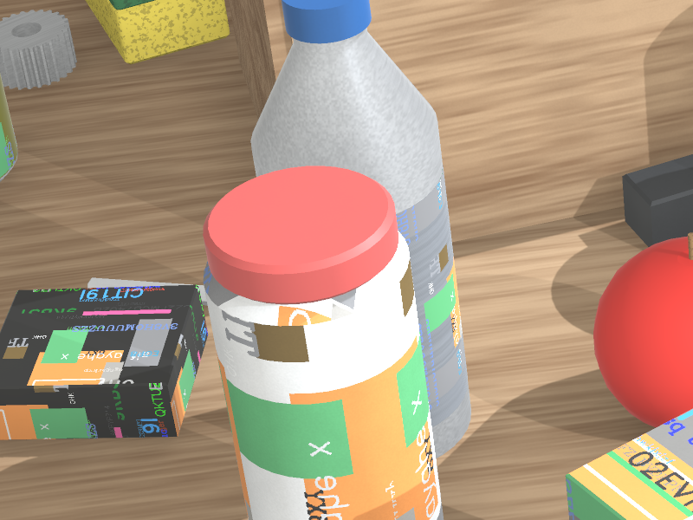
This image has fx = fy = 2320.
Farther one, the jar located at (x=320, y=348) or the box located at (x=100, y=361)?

box

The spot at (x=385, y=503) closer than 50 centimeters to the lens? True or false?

False.

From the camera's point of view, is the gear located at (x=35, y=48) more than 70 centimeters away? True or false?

True.

